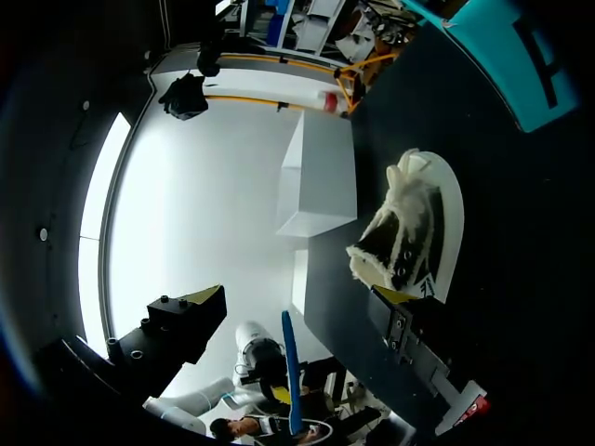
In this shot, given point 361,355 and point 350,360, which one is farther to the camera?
point 350,360

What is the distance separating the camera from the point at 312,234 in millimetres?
710

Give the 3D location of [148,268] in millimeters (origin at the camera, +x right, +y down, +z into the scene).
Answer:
(-1348, 428, 1342)

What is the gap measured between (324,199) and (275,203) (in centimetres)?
133.4

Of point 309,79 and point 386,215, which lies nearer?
point 386,215

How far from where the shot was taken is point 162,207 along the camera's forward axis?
1453mm

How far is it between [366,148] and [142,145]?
7.013ft

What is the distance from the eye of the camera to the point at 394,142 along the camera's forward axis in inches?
12.33

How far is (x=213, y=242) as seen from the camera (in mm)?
1541

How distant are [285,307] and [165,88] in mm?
2747

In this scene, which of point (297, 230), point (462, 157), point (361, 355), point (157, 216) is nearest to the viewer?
point (462, 157)

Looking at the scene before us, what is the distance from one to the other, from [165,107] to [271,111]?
3.646 feet

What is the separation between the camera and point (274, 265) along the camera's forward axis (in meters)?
1.65

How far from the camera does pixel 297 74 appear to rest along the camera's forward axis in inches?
64.86

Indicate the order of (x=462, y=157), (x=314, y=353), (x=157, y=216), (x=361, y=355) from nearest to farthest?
(x=462, y=157)
(x=361, y=355)
(x=157, y=216)
(x=314, y=353)

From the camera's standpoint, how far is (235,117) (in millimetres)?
1745

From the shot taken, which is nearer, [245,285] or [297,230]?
[297,230]

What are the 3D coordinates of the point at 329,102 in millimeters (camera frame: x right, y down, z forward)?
(339, -1314, 1880)

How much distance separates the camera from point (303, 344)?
1603 mm

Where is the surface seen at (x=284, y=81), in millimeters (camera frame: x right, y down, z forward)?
(-149, -1492, 1709)

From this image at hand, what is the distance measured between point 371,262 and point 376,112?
0.36 metres

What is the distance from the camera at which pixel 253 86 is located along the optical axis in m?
1.77

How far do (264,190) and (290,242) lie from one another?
51.5cm
